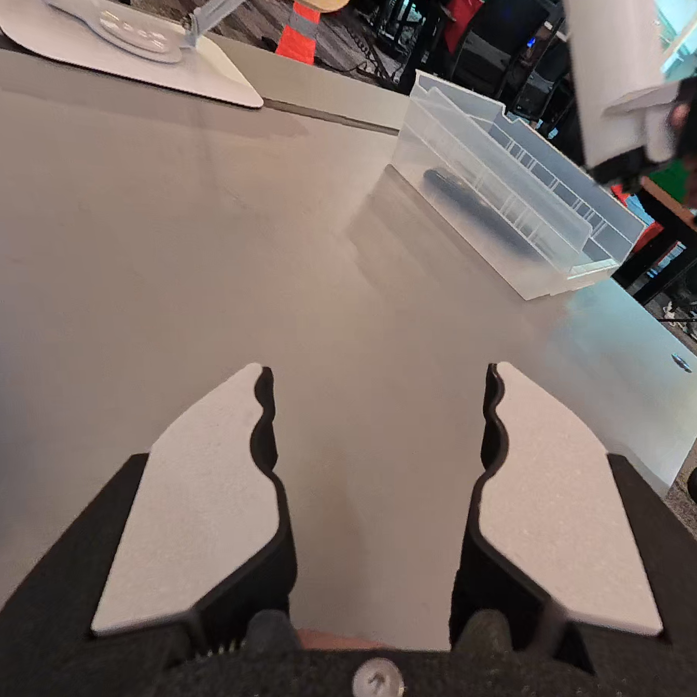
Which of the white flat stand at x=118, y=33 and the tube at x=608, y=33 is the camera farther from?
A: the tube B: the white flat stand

B

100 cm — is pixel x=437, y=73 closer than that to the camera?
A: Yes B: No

B

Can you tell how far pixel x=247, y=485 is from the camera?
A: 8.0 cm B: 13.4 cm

A

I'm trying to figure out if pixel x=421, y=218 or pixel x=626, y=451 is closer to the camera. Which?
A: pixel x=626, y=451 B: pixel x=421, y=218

A

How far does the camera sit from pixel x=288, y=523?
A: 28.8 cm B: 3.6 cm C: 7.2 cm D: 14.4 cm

C

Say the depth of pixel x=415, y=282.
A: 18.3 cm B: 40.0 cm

B

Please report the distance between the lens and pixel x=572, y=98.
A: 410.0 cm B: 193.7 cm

A

